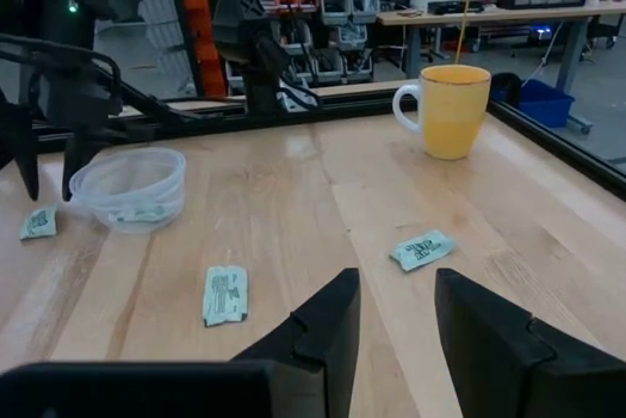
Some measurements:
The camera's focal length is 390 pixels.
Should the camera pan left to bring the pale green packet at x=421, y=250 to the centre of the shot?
No.
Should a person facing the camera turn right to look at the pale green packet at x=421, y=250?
No.
